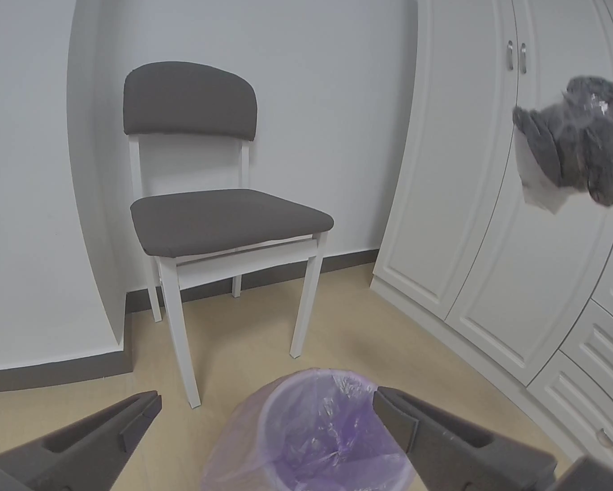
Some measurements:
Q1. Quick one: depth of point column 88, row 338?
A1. From the viewpoint of this photo, point column 88, row 338 is 37 cm away.

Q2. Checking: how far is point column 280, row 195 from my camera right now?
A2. The distance from the camera to point column 280, row 195 is 89 cm.

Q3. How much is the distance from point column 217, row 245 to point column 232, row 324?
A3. The estimated distance from point column 232, row 324 to point column 217, row 245 is 52 cm.

